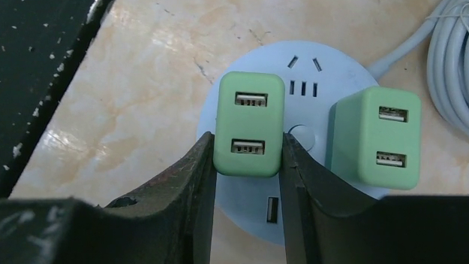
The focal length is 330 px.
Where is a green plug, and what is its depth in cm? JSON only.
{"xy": [249, 119], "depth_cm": 12.2}
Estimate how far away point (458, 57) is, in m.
0.19
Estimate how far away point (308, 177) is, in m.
0.10
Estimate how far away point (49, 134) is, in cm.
19.2
